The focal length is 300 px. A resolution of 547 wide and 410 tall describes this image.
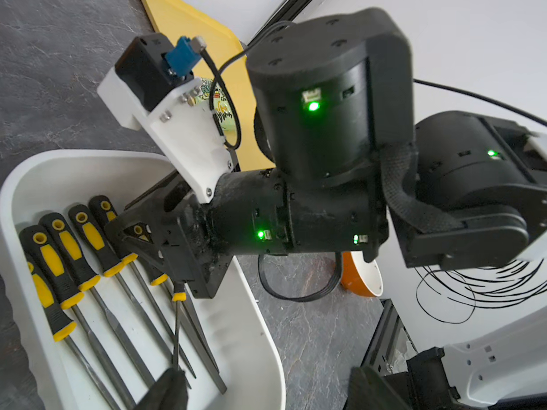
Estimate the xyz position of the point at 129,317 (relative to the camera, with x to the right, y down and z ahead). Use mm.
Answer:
(-122, 89, 248)

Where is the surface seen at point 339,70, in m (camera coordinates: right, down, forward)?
(0.025, -0.049, 0.117)

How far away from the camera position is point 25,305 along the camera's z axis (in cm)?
15.2

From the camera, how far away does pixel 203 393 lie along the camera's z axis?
0.269 m

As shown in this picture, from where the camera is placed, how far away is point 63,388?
14.6 centimetres

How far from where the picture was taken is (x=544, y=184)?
0.481 ft

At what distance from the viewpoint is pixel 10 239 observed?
0.157 metres

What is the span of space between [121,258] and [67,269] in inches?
1.69

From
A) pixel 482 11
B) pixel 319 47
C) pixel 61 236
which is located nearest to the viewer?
pixel 319 47

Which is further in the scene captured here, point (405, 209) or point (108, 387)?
point (108, 387)

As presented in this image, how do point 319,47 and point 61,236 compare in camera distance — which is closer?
point 319,47

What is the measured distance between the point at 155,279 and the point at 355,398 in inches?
9.03

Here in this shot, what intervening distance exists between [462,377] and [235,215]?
0.384 metres

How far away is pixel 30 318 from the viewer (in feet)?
0.496

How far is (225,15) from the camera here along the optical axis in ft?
2.339

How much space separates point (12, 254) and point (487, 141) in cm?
25.9

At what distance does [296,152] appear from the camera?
0.141 m

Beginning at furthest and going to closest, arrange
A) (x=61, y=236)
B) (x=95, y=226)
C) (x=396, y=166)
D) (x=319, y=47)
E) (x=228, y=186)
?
(x=95, y=226) > (x=61, y=236) > (x=228, y=186) > (x=396, y=166) > (x=319, y=47)

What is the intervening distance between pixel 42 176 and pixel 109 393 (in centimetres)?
15.0

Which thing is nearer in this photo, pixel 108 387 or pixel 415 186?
pixel 415 186

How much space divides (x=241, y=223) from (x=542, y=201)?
0.158m

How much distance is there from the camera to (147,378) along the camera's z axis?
236 millimetres

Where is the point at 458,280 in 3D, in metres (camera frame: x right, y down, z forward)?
(0.424, 0.163, 0.694)
